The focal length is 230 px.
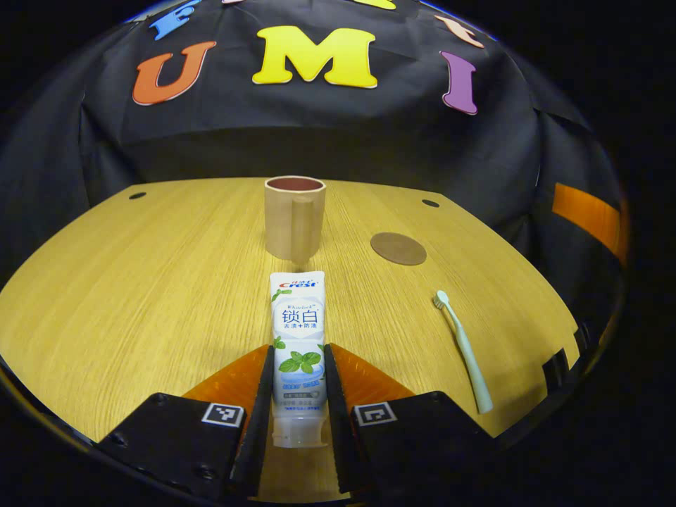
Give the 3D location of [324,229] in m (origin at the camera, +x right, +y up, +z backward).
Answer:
(-0.020, 0.045, -0.362)

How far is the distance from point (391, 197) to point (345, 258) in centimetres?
33.3

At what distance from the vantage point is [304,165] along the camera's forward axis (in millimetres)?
567

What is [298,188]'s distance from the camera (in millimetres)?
273

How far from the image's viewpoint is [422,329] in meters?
0.214

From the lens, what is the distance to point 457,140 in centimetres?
55.5

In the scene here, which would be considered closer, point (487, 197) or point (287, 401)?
point (287, 401)

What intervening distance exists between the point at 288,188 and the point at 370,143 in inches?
16.26

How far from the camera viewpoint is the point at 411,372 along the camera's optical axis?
0.168m

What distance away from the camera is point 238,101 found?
41.9 cm

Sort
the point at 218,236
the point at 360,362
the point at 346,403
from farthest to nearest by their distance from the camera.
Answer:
the point at 218,236 → the point at 360,362 → the point at 346,403

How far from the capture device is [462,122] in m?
0.516

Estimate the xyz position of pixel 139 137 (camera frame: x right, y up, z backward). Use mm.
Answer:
(-567, 415, -383)

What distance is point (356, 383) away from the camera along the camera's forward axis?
9.5 centimetres

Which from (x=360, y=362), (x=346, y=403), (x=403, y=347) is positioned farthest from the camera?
(x=403, y=347)

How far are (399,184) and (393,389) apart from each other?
657 mm

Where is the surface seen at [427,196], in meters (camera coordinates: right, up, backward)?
(0.277, 0.195, -0.627)

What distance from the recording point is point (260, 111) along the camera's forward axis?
0.452m

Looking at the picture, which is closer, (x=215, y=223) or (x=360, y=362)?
(x=360, y=362)

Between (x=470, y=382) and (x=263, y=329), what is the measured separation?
21.6 centimetres

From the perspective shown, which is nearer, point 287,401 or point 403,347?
point 287,401

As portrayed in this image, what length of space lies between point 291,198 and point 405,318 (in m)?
0.185

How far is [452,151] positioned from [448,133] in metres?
0.066
